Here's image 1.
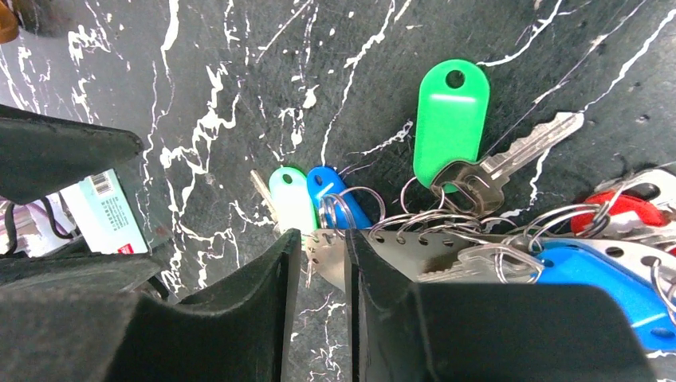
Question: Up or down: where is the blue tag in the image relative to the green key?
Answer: down

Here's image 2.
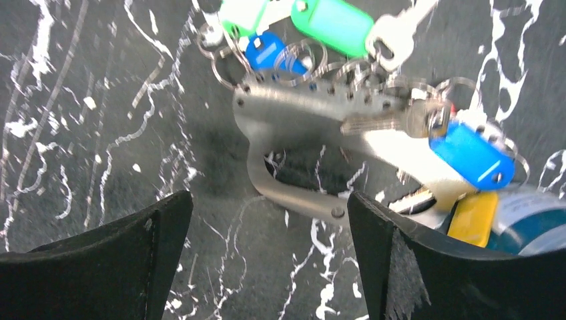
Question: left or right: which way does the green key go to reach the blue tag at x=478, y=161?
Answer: right

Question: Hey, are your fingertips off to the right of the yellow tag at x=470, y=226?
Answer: no

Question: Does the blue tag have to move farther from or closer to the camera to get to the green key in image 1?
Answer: closer

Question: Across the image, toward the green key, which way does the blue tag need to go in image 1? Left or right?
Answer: right

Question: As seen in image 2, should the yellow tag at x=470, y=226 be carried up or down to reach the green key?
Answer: up

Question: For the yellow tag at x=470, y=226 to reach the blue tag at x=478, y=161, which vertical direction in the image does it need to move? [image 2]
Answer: up

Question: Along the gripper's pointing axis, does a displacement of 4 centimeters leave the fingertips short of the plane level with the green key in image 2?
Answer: yes

